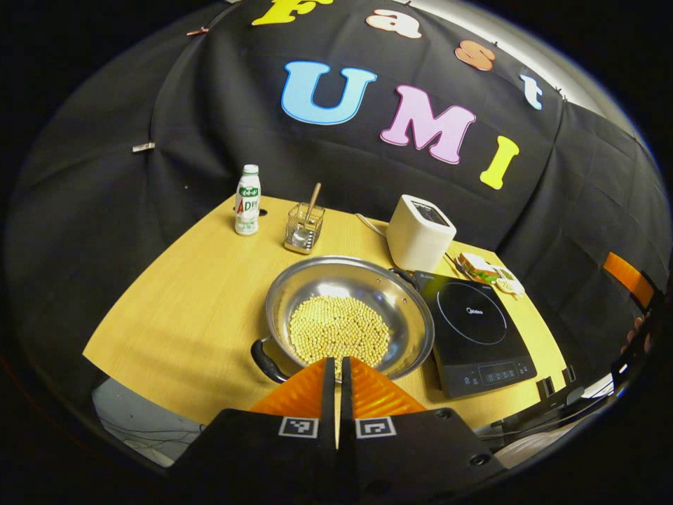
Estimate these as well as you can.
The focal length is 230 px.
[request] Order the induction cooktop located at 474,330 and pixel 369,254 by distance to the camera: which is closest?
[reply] The induction cooktop located at 474,330.
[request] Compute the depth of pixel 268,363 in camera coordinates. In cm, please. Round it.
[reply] 22 cm.
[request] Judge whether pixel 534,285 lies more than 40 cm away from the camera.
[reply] Yep.
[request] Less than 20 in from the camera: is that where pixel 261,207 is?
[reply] Nope.
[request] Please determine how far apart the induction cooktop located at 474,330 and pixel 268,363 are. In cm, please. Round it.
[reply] 38 cm.
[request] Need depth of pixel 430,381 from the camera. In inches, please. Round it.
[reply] 12 in.
